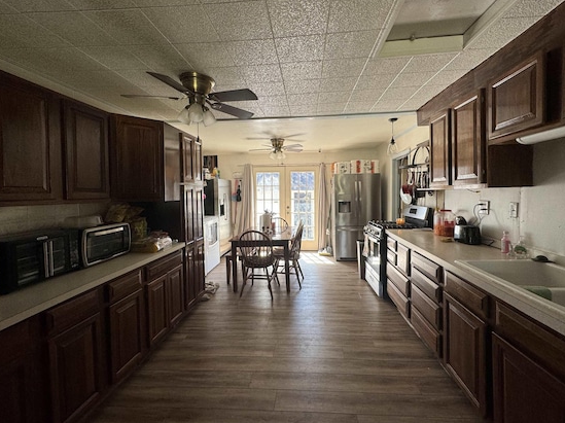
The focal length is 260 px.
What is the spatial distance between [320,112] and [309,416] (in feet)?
9.00

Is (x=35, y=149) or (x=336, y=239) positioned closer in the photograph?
(x=35, y=149)

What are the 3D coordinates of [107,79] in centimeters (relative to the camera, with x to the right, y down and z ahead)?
(-141, -107, 212)

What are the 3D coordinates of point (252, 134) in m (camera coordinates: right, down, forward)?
(-0.47, -1.24, 4.16)

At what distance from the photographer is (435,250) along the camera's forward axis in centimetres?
209

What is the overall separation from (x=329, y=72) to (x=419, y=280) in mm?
1870

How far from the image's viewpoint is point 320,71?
1959mm

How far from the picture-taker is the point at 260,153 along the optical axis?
6.03m

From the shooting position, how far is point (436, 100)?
246cm

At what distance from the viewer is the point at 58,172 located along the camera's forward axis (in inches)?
71.9

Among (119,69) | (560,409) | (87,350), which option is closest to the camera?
(560,409)

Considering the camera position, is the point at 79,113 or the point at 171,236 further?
the point at 171,236

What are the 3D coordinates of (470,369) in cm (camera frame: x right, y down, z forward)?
(112, 94, 156)

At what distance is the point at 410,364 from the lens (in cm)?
206

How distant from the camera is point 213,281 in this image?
4071 millimetres

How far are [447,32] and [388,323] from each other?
2537 mm

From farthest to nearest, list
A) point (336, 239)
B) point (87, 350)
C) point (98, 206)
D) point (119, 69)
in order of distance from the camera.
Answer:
point (336, 239), point (98, 206), point (119, 69), point (87, 350)

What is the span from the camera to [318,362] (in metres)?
2.13

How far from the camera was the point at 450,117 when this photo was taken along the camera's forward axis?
7.31 feet

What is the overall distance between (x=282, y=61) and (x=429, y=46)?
3.23 ft

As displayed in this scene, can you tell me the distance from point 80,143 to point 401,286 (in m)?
3.09

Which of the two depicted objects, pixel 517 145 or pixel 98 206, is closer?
pixel 517 145

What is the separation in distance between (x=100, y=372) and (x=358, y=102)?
9.83 feet
